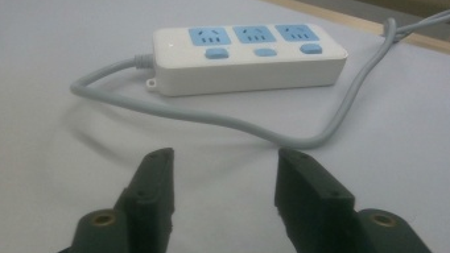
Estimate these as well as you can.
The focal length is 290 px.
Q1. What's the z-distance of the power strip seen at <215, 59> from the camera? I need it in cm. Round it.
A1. ~23 cm

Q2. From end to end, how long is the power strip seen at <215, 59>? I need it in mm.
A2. ~163 mm

